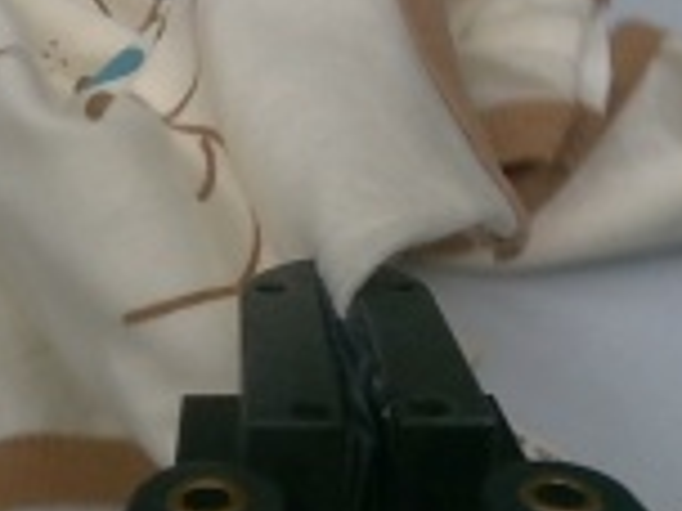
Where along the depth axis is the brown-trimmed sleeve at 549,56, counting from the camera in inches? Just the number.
7.8
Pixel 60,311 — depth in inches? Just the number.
6.0
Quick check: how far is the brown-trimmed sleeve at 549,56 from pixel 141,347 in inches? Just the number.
4.0
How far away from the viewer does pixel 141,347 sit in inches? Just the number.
5.7
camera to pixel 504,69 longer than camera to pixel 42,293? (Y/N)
Y
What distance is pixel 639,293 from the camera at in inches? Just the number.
7.9
